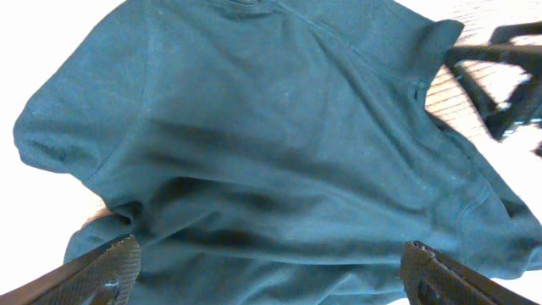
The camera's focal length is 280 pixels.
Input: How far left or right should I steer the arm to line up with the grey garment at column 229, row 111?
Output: Estimate: 0.043 m left.
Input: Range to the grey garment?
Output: 0.276 m from the camera.
